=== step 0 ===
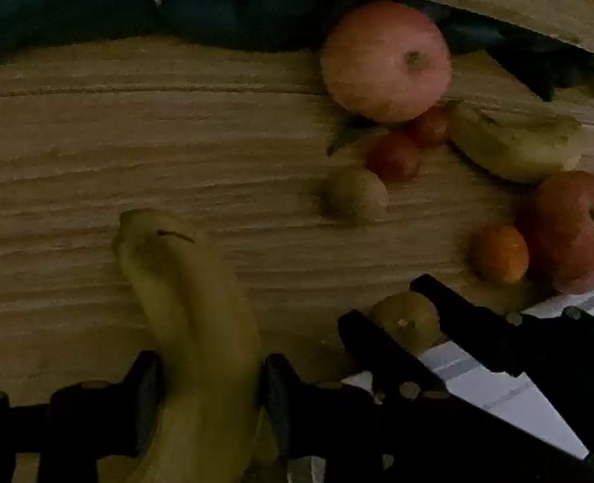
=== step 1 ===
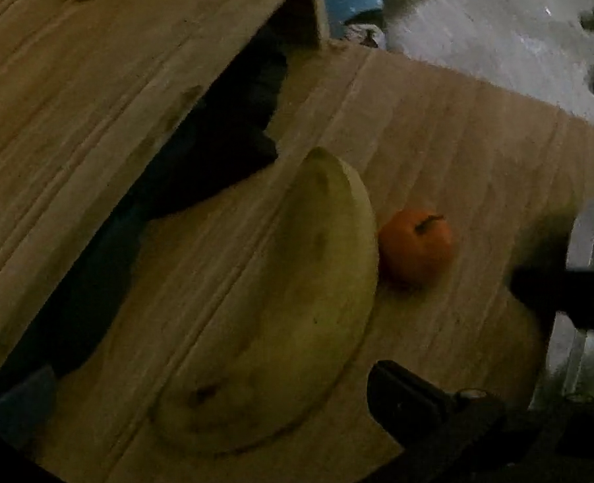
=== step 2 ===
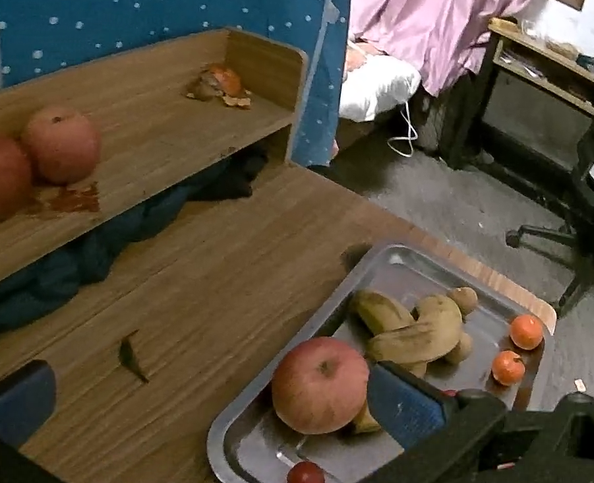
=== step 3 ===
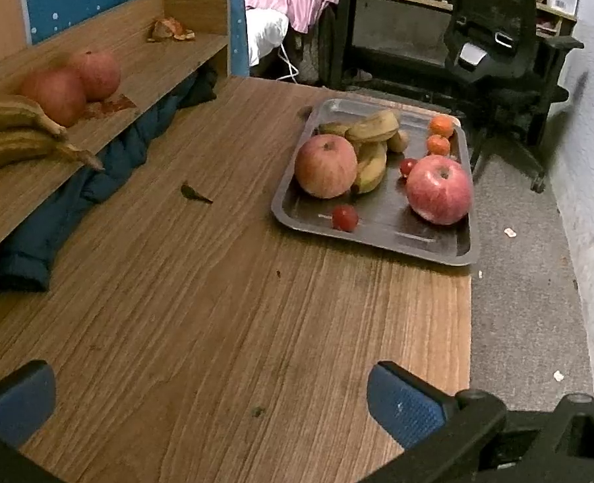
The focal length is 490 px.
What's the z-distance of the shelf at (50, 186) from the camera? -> 36.7 cm.
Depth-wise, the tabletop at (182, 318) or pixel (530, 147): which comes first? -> The tabletop at (182, 318) is nearer.
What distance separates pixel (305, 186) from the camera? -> Close to 48.1 cm.
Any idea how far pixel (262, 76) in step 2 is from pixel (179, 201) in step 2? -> That's roughly 18.8 cm.
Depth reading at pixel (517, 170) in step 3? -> It's about 210.9 cm away.
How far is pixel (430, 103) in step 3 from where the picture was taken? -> Maybe 255.7 cm.
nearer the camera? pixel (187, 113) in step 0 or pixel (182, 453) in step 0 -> I'd say pixel (182, 453) in step 0.
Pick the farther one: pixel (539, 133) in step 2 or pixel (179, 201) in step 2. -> Pixel (539, 133) in step 2 is further away.
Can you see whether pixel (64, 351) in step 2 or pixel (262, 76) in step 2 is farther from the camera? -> Pixel (262, 76) in step 2 sits farther back.
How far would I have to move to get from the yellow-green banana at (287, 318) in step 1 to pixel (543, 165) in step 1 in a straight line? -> Around 15.2 cm.
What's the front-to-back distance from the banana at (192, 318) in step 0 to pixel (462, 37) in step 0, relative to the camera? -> The gap is 13.5 cm.
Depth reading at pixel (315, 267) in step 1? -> Its depth is about 16.9 cm.
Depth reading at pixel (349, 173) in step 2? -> 199.3 cm.
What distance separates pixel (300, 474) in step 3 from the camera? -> Somewhere near 27.6 cm.
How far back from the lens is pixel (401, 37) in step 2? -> Close to 214.0 cm.
